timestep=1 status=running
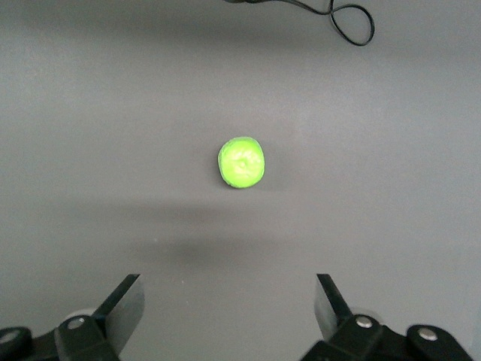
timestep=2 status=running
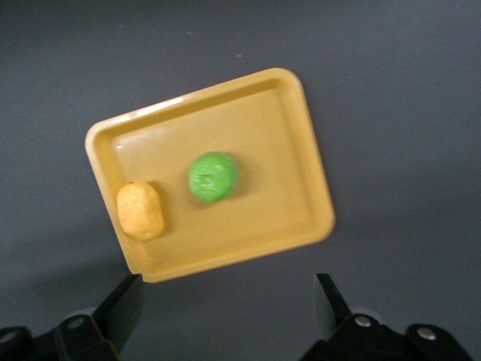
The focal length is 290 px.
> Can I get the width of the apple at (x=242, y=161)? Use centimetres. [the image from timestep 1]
6.3 cm
